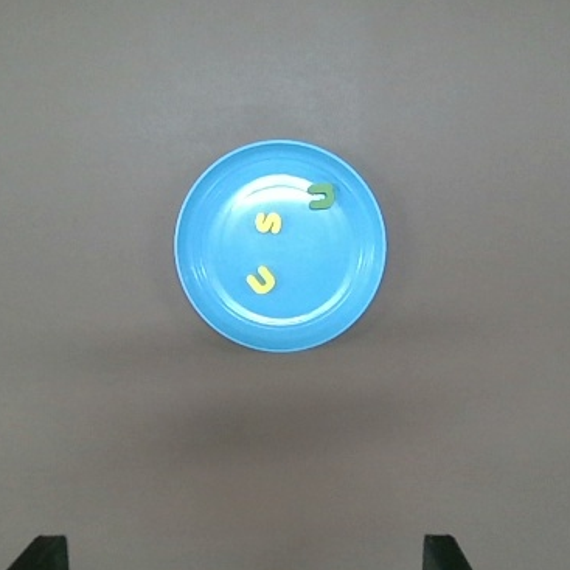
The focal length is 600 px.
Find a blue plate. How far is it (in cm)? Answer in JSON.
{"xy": [278, 236], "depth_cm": 58.1}
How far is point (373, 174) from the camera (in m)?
0.578
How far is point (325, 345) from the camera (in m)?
0.607
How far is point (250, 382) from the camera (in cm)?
61.3
